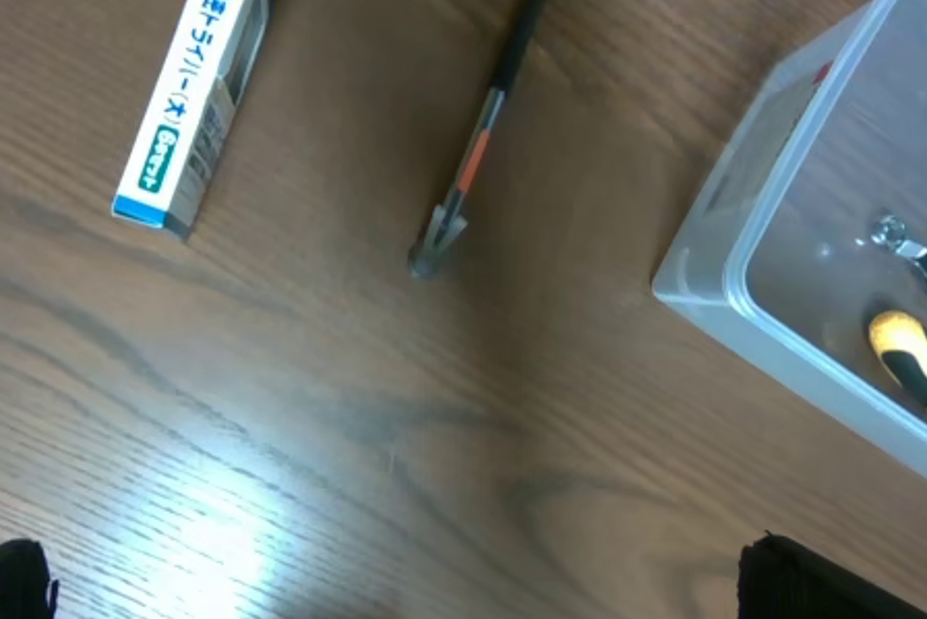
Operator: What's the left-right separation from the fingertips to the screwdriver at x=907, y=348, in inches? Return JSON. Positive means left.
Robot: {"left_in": -11.2}
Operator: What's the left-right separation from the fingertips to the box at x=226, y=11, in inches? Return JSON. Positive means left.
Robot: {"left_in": 3.0}
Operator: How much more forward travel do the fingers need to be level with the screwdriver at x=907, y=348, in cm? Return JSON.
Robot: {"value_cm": 26.9}
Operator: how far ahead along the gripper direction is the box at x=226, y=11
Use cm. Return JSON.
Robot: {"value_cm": 23.4}
